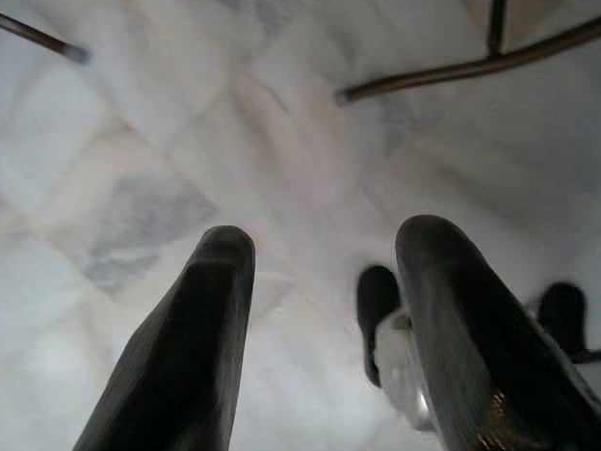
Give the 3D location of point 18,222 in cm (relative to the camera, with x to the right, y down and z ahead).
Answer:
(-50.2, -0.6, 69.5)

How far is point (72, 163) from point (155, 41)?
258 millimetres

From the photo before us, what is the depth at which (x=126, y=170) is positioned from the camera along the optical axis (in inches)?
26.62

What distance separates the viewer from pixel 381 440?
639 mm

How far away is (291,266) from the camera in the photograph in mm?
652

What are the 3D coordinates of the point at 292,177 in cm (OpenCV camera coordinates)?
(-1.3, -7.9, 65.4)

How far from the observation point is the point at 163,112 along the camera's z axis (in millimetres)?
672

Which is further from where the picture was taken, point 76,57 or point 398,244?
point 76,57

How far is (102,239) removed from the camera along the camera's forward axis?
0.679 meters

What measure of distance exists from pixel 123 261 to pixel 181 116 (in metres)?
0.270

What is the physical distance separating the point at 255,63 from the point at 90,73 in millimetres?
300

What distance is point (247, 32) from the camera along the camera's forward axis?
664mm

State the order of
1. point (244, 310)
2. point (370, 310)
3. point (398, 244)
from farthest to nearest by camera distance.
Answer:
point (370, 310)
point (398, 244)
point (244, 310)

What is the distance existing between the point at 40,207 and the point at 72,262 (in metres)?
0.115

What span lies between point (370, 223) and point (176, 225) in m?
0.326

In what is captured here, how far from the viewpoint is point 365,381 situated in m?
0.642

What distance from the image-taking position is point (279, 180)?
2.151ft

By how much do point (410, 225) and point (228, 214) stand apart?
1.903ft

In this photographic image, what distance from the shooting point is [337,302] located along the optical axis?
646 millimetres

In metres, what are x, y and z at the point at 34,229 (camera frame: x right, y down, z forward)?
(-0.472, 0.008, 0.691)

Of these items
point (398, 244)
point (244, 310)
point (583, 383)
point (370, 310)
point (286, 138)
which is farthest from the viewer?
point (286, 138)

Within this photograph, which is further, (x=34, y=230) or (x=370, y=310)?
(x=34, y=230)

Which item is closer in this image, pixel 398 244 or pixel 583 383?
pixel 583 383
